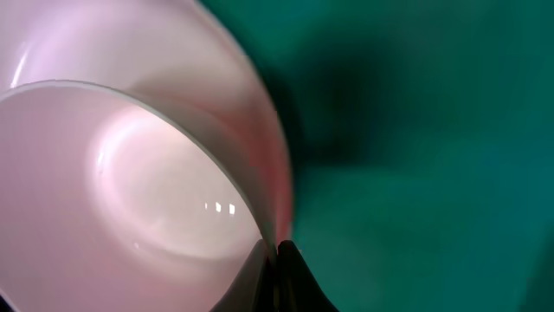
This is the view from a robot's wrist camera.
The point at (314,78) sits 11.5 centimeters from the camera.
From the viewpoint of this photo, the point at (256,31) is 11.6 centimeters away.
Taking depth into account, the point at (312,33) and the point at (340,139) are 4.4 centimeters apart.
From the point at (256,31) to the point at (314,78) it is 3.1 centimeters.
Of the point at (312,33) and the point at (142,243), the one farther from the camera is the point at (142,243).
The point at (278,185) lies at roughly 12.9 centimeters from the camera.
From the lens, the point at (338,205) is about 12.6 centimeters away.
